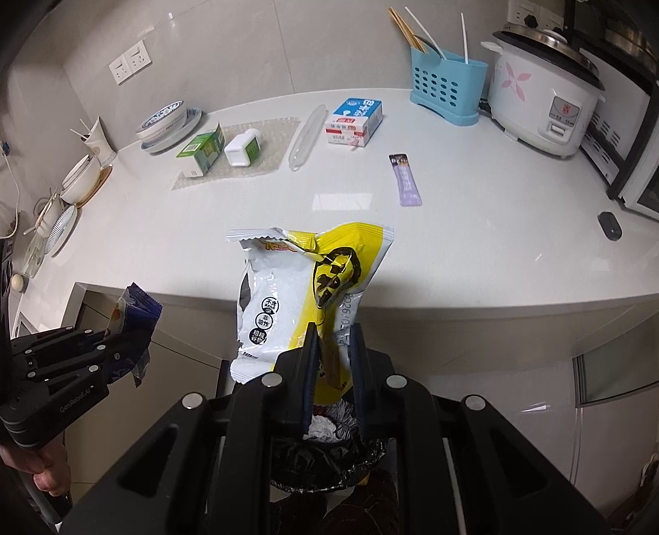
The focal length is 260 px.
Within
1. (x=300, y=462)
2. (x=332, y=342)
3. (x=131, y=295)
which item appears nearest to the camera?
(x=332, y=342)

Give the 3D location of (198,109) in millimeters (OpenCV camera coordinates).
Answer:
(-376, -448, 562)

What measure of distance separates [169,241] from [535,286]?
0.495m

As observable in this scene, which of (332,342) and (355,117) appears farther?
(355,117)

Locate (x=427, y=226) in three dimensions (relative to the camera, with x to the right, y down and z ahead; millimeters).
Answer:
(114, -48, 285)

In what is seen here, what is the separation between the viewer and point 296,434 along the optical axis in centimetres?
6.1

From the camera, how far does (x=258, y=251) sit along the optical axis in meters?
0.139

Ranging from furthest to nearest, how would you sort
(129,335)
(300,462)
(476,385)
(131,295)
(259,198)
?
(476,385) → (300,462) → (259,198) → (131,295) → (129,335)

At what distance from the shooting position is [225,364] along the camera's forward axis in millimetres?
1041

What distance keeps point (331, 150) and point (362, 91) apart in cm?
28.5

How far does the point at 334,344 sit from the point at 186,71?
773 mm

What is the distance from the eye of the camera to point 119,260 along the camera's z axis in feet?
1.121

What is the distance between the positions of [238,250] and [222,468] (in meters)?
0.287

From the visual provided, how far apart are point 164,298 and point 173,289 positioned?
31 millimetres

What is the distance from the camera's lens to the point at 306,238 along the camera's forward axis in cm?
12.1

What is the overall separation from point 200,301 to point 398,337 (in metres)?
0.299

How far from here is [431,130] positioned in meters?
0.394

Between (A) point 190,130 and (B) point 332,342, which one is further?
(A) point 190,130

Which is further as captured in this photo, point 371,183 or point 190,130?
point 190,130

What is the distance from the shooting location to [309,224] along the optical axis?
0.309 m

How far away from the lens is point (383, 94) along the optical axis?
0.496 meters

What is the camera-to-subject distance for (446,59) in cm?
30.8

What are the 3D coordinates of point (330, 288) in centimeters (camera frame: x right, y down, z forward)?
(0.0, 0.9, 11.3)
